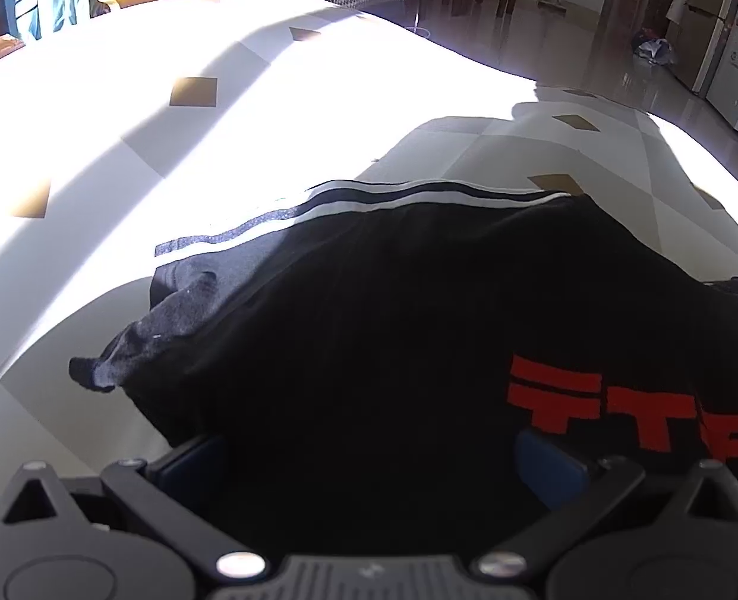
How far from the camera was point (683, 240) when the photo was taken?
293mm

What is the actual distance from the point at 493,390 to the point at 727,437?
0.119 m

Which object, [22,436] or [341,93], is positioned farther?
[341,93]

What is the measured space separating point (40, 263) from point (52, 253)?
1.1 centimetres

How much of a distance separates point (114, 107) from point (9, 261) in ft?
0.566

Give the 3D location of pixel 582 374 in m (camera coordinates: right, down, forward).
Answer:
(0.089, 0.030, 0.168)

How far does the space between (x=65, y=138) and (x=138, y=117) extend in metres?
0.068

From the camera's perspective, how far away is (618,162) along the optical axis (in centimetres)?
36.0

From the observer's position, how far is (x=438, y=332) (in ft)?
0.594

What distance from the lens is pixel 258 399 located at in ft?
0.521

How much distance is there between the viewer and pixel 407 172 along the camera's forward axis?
317mm

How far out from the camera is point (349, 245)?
0.216 meters

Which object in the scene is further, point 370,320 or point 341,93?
point 341,93

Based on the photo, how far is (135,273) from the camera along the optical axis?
24.5cm

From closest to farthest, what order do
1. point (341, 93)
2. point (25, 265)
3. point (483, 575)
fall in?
point (483, 575), point (25, 265), point (341, 93)

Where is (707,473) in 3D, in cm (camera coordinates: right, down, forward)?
(7.6, 3.7, 7.1)

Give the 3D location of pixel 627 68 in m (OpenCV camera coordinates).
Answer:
(1.901, -1.764, 2.559)

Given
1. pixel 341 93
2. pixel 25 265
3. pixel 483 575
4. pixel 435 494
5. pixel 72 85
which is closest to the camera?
pixel 483 575

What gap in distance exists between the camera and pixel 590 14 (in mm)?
3240

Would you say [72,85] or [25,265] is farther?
[72,85]

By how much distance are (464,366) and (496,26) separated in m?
2.846

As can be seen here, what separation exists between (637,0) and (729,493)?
4756 mm

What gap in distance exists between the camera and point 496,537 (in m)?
0.128
